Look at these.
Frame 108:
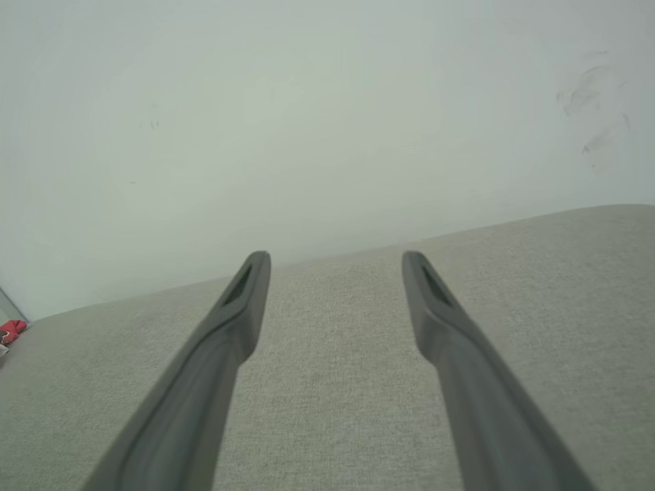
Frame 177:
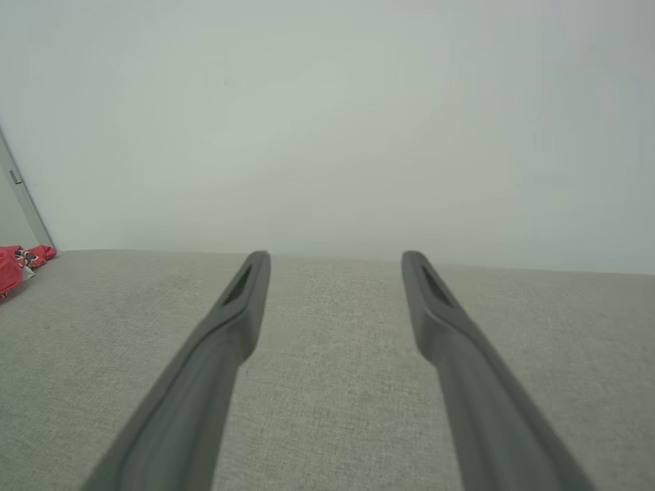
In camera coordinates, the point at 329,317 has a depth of 34.6 cm.
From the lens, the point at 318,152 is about 60.8 cm away.
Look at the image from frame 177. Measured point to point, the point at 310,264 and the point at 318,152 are 24.2 cm apart.
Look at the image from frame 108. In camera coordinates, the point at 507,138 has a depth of 56.1 cm.
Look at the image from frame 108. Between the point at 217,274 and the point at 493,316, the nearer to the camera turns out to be the point at 493,316.
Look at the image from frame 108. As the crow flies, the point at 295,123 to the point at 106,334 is 44.8 cm.
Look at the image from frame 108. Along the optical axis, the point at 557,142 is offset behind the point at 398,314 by 22.3 cm.
